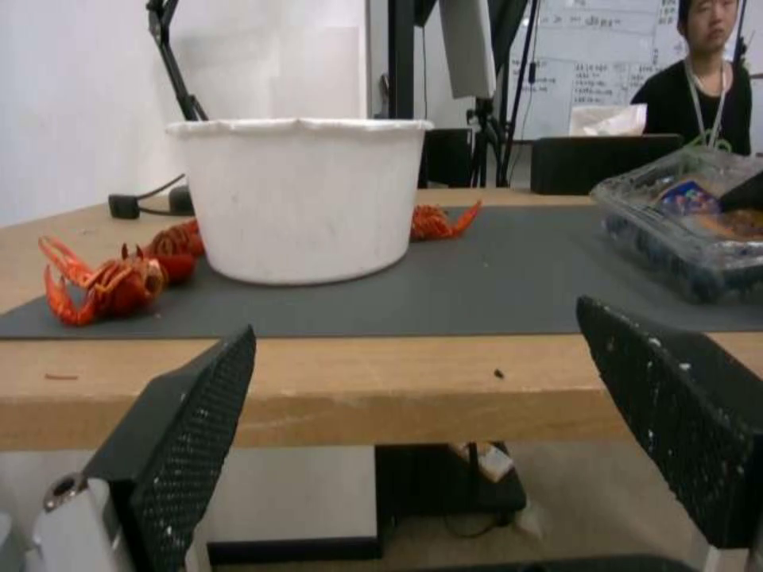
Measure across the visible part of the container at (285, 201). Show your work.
Real span ≈ 17.5 cm
Endpoints: (193, 201), (414, 201)
Span in the image = 414 - 193 = 221 px
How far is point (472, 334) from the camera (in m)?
0.222
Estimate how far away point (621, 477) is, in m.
1.308
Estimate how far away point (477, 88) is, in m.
1.369
